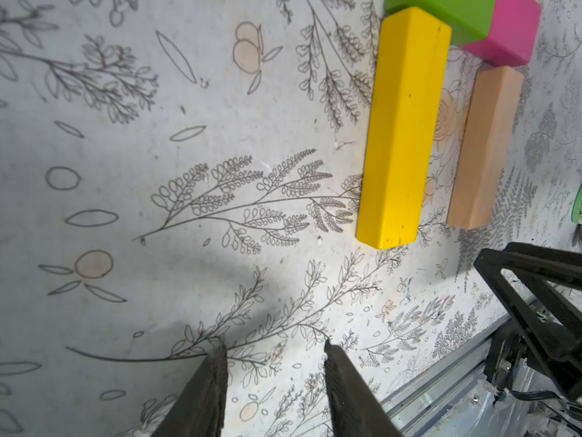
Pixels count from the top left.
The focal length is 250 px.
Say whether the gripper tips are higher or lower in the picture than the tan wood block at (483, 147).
lower
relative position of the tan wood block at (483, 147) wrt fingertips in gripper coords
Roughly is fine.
13 cm to the right; 5 cm up; 9 cm forward
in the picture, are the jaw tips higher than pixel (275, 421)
yes
